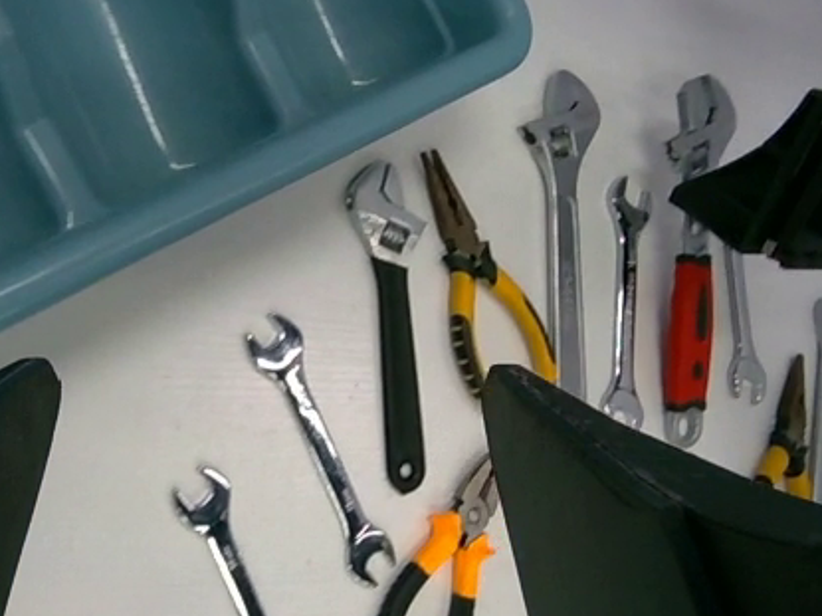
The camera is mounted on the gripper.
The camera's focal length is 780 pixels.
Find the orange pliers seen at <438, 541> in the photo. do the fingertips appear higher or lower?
higher

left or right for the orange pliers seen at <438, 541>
right

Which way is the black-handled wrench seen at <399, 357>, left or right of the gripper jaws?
right

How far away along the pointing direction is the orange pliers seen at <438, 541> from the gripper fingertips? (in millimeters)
about 83 mm

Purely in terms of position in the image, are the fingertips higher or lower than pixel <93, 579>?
higher

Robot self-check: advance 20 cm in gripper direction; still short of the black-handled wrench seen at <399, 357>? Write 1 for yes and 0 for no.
0

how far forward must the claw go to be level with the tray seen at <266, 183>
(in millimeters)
about 162 mm

